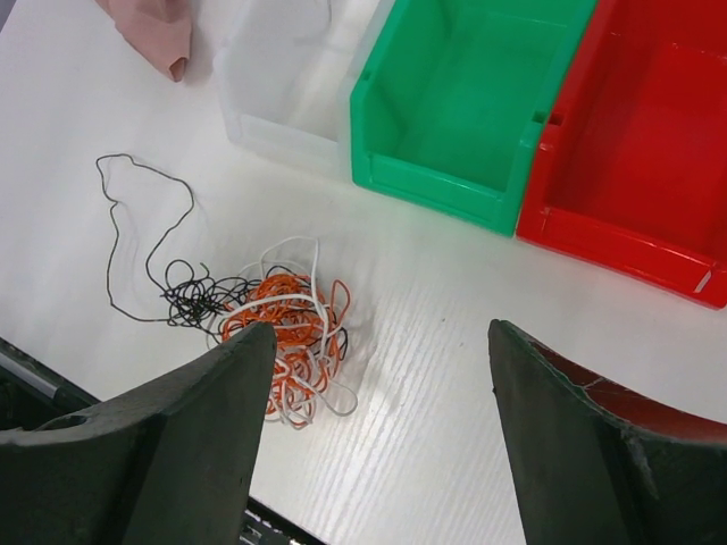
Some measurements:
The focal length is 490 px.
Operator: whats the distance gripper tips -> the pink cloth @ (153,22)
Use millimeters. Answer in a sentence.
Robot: The distance separating the pink cloth from the fingertips is 426 millimeters.
